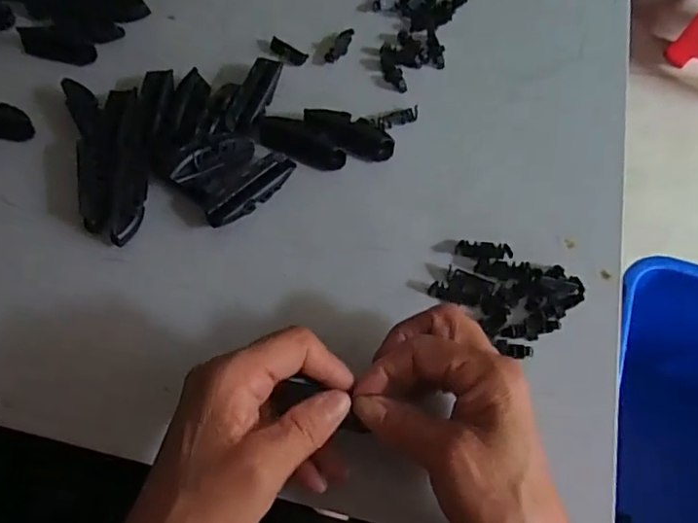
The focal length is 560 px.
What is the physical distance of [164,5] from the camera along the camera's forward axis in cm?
48.1

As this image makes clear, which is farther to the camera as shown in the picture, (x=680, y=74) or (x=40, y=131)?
(x=680, y=74)

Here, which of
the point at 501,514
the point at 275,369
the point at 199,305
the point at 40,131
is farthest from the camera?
the point at 40,131

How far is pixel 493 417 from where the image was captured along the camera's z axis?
24.1 centimetres

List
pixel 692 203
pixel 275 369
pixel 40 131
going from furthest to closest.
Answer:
pixel 692 203, pixel 40 131, pixel 275 369

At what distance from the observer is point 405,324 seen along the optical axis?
0.30 metres

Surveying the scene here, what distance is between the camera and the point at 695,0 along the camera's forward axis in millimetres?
1241

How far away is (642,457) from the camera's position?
0.81m

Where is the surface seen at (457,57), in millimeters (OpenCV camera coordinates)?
(85, -162, 444)

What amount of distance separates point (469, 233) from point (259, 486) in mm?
217

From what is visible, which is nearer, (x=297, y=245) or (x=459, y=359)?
(x=459, y=359)

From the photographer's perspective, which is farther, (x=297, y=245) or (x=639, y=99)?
(x=639, y=99)

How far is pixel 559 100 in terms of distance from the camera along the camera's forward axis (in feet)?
1.40

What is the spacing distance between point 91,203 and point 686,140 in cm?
111.9

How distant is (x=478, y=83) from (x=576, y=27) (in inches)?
3.88

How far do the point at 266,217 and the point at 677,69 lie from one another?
112.2 centimetres

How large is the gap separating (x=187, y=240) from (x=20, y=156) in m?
0.15

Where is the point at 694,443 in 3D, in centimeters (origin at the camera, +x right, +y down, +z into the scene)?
(48.7, 25.7, 79.9)

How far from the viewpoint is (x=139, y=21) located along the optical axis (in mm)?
469

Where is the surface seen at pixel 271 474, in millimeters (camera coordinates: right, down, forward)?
(-32, 88, 228)

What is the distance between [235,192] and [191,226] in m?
0.04

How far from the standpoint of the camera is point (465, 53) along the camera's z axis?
1.461 feet

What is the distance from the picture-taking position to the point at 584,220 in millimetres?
378
